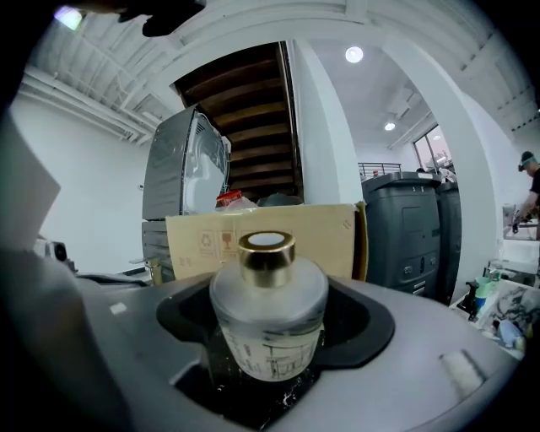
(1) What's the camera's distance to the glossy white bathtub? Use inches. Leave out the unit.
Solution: No glossy white bathtub in this image
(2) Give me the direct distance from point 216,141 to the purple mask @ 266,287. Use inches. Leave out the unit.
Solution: Not in frame
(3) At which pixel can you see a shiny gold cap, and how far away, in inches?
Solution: 267,254, 3 inches
